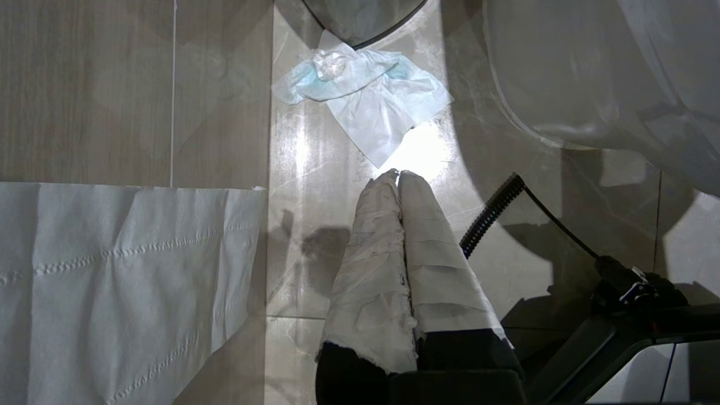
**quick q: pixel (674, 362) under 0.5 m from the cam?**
yes

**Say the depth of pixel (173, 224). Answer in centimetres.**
16 cm

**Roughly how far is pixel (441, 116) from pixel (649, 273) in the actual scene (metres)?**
0.38 m

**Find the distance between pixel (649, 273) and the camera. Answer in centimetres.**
53 cm

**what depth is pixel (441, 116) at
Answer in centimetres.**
60 cm

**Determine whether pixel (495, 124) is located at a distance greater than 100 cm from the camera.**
no

